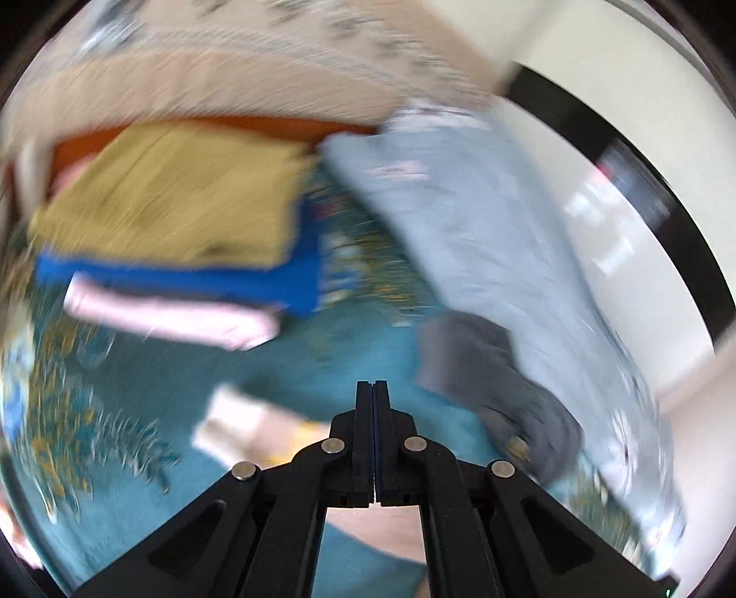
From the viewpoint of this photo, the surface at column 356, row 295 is 44.3 centimeters away.
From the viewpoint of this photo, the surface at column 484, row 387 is 39.4 centimeters away.
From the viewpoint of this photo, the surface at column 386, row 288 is 48.7 centimeters away.
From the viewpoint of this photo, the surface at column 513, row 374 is 40.1 centimeters away.
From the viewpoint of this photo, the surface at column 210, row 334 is 28.4 centimeters away.
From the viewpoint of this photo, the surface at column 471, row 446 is 35.5 centimeters away.
